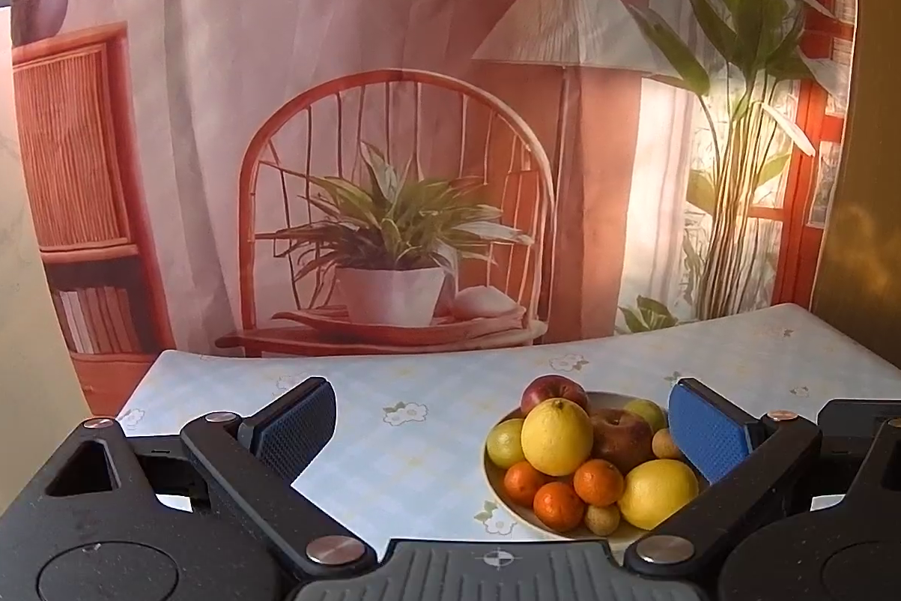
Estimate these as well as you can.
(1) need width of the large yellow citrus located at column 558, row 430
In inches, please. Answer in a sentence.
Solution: The large yellow citrus located at column 558, row 430 has a width of 2.2 inches.
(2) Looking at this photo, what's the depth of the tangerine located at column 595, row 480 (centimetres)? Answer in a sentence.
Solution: The range from the camera to the tangerine located at column 595, row 480 is 38.2 centimetres.
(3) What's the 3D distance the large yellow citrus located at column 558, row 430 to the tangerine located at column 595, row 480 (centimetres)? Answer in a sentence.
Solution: The distance separating the large yellow citrus located at column 558, row 430 and the tangerine located at column 595, row 480 is roughly 4.7 centimetres.
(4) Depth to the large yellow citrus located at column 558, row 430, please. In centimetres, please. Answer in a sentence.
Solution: The estimated depth of the large yellow citrus located at column 558, row 430 from the camera is 39.4 centimetres.
